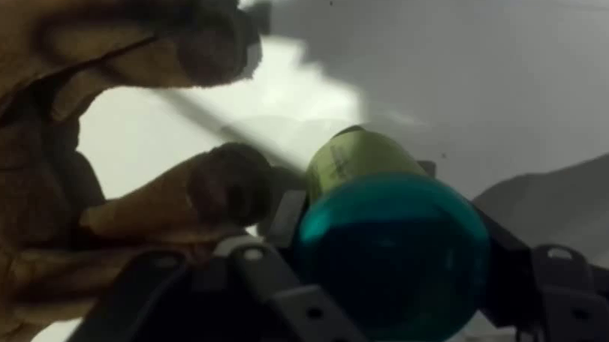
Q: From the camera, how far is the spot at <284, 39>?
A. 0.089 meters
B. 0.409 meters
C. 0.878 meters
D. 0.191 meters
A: D
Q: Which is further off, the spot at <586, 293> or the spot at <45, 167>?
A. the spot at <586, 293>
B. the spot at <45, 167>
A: B
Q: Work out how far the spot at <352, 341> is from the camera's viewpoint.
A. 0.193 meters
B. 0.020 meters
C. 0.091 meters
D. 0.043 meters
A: C
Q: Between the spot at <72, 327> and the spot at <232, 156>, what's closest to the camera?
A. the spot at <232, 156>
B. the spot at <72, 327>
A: A
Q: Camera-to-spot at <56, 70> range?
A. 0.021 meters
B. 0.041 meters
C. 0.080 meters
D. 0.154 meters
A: D
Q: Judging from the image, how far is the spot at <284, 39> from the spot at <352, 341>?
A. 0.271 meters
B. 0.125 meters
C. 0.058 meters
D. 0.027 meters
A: B
